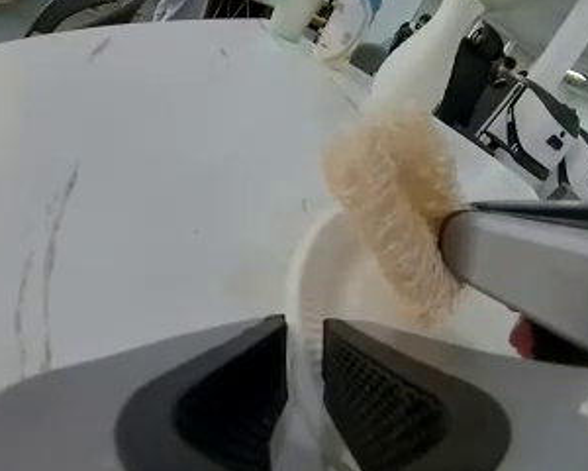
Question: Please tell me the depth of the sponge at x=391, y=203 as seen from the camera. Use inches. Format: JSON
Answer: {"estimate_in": 4.0}

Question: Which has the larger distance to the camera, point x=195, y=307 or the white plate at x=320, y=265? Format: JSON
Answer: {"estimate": "white plate at x=320, y=265"}

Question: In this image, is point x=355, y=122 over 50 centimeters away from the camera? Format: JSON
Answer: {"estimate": false}

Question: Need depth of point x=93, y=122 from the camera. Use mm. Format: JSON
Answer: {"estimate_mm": 152}

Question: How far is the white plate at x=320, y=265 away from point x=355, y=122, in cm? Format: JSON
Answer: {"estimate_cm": 22.8}

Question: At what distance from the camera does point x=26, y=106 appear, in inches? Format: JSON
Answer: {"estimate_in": 5.2}

